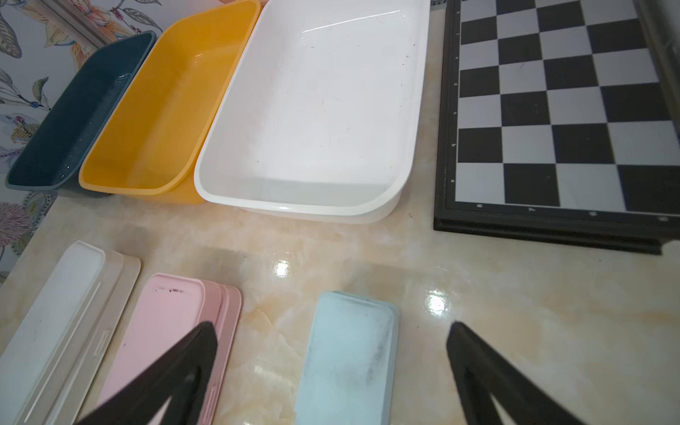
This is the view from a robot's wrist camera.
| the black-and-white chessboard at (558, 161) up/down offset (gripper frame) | Up by 0.03 meters. |
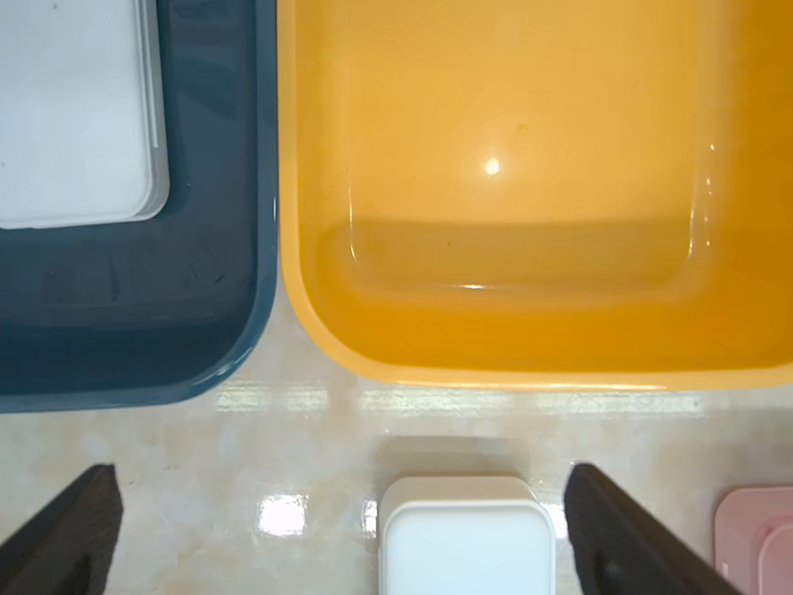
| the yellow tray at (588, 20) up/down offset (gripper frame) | Up by 0.07 meters. |
